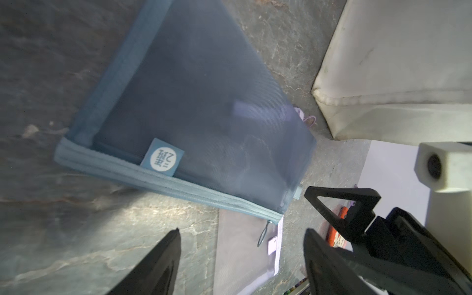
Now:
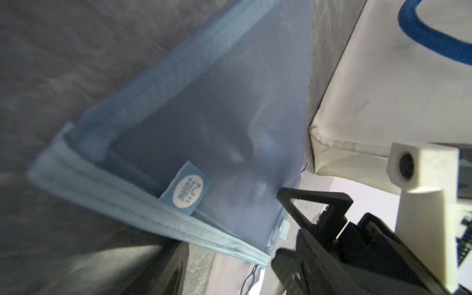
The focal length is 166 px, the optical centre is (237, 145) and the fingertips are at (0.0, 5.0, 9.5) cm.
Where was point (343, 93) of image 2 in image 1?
[347, 47]
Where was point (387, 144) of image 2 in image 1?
[393, 90]
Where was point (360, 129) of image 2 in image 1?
[364, 81]
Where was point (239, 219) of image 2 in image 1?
[236, 180]
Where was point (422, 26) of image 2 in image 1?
out of view
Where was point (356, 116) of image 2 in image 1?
[360, 68]
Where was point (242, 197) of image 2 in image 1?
[234, 162]
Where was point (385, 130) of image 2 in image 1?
[390, 77]
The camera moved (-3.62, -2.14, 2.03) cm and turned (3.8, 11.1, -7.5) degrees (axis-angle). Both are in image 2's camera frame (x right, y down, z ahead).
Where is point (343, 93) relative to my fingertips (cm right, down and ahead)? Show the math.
Match in image 1: (347, 47)
Lens distortion: small
Corrected for the turn = (347, 47) rotated by (-3.8, -11.1, 7.5) degrees = (312, 81)
Shift in x = 312 - 343 = -31 px
Pixels from centre = 312 - 237 = 75 px
Depth = (focal length * move right - pixels from centre * move ahead) / shift = (166 * (-3.62) - 75 * 2.03) / (-31) = (-600.92 - 152.25) / (-31) = -753.17 / (-31) = 24.3 cm
Right of the camera: about 15.5 cm
Down from the camera: about -7.1 cm
Offset = (right, down, depth) - fingertips = (15.5, -7.1, 24.3) - (0.0, 5.0, 9.5) = (15.5, -12.1, 14.8) cm
Between the fingers? no
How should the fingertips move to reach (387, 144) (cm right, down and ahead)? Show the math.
Match in image 1: (393, 90)
Lens distortion: small
Corrected for the turn = (393, 90) rotated by (-3.8, -11.1, 7.5) degrees = (344, 124)
Shift in x = 344 - 387 = -43 px
Pixels from centre = 344 - 237 = 107 px
Depth = (focal length * move right - pixels from centre * move ahead) / shift = (166 * (-3.62) - 107 * 2.03) / (-43) = (-600.92 - 217.21) / (-43) = -818.13 / (-43) = 19.0 cm
Right of the camera = (x - centre x) * depth / focal length = (387 - 237) * 19.0 / 166 = 17.2 cm
Down from the camera = (y - centre y) * depth / focal length = (144 - 145) * 19.0 / 166 = -0.1 cm
Offset = (right, down, depth) - fingertips = (17.2, -0.1, 19.0) - (0.0, 5.0, 9.5) = (17.2, -5.1, 9.5) cm
Between the fingers? no
